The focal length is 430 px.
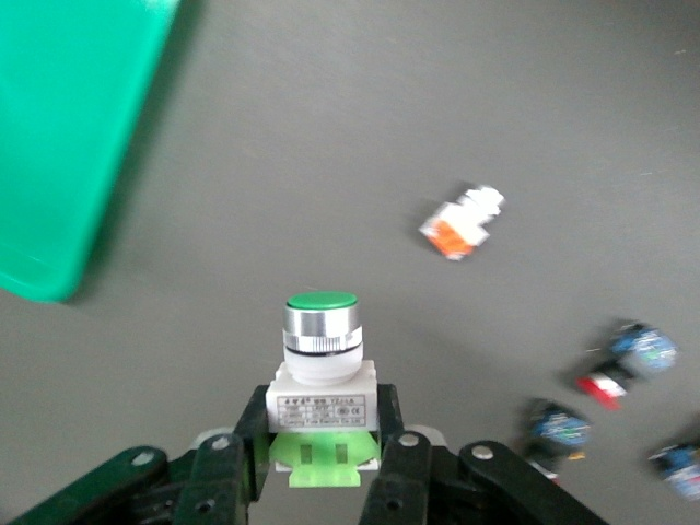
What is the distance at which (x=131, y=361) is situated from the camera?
1.378 ft

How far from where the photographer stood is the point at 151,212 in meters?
0.385

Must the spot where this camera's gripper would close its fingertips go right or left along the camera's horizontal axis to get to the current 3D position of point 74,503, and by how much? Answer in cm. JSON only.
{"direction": "left", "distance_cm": 5.1}

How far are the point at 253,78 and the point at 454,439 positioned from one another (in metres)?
0.386

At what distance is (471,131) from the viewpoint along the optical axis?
0.358 metres

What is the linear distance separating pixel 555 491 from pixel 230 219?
342 mm

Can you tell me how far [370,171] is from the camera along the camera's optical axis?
1.210ft

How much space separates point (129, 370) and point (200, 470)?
1.227 feet

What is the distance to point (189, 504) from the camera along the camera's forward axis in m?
0.087

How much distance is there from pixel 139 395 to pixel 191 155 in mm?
247

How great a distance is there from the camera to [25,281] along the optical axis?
37.8cm

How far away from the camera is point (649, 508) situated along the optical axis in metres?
0.428

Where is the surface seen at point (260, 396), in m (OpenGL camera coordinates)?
(-0.033, -0.046, -0.150)

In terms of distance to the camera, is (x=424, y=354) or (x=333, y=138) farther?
(x=424, y=354)

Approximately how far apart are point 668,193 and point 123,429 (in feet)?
1.860

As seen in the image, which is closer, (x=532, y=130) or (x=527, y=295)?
(x=532, y=130)

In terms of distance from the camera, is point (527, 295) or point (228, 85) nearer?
point (228, 85)

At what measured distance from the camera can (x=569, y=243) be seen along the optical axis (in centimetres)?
37.5

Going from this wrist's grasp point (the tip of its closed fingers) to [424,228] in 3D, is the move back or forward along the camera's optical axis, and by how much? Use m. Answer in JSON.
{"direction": "forward", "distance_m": 0.213}

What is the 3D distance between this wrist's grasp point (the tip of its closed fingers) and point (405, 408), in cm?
27.2

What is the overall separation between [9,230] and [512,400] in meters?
0.505

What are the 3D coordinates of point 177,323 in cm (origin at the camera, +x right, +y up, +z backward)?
(-17.0, -5.4, -40.9)

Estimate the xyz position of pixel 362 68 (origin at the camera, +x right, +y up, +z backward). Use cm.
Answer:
(0.8, 16.5, -35.0)

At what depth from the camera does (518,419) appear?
0.414m

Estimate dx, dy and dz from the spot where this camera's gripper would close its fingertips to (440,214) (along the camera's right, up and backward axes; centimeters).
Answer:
(8.4, 10.6, -19.5)
